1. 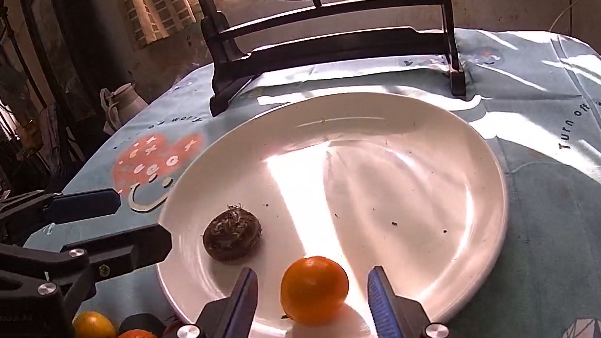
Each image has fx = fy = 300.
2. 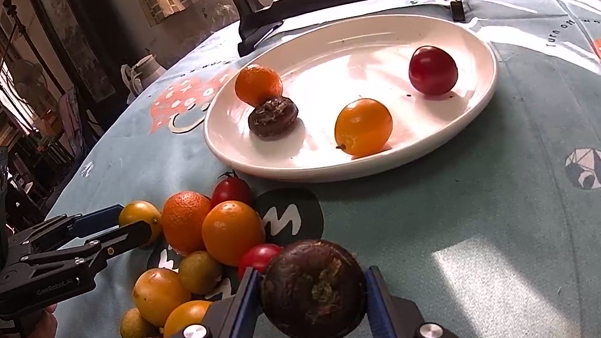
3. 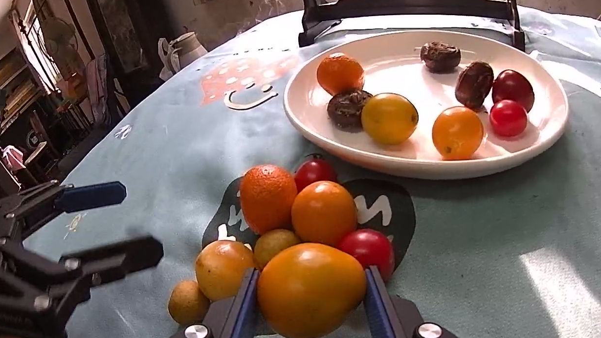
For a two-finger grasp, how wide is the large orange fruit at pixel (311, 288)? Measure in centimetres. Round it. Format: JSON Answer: {"result_cm": 4}
